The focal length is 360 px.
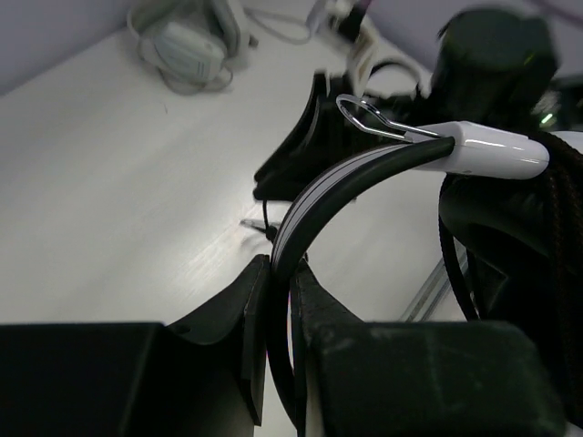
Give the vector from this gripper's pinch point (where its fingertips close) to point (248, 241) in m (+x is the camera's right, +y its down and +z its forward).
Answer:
(-0.063, 0.011, 0.385)

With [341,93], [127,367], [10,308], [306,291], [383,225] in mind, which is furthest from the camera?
[383,225]

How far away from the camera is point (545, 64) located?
21.9 centimetres

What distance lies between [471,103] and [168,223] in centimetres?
42.6

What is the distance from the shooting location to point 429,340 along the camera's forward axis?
3.3cm

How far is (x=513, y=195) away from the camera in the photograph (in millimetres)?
131

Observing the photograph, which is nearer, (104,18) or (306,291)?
(306,291)

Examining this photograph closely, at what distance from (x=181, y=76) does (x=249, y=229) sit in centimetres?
29.2

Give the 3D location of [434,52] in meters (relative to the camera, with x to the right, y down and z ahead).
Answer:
(0.285, -0.347, 0.716)

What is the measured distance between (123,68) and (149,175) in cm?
22.2

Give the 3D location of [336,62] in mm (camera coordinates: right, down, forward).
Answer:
(84, -321, 706)

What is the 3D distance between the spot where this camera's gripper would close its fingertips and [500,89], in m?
0.19

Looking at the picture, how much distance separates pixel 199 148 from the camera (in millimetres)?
583

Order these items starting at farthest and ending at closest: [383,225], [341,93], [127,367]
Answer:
[383,225] > [341,93] > [127,367]

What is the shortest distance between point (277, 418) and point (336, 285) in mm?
194

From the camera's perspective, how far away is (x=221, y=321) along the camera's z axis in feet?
0.26

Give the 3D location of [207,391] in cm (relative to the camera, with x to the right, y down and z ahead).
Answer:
(-1.3, 2.6, 5.5)

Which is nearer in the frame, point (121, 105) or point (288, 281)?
point (288, 281)

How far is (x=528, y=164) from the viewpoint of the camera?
11.9 cm

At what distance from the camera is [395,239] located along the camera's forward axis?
57.5cm

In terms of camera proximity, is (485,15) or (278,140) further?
(278,140)

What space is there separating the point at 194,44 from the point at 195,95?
0.09 metres

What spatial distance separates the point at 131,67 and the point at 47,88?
137mm

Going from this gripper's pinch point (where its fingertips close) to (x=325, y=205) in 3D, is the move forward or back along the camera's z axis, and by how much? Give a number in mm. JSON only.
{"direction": "back", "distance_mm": 32}

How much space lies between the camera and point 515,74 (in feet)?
0.71

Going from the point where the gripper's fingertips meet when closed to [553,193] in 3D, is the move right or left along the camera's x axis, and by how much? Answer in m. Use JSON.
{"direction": "right", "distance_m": 0.093}

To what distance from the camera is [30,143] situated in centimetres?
54.0
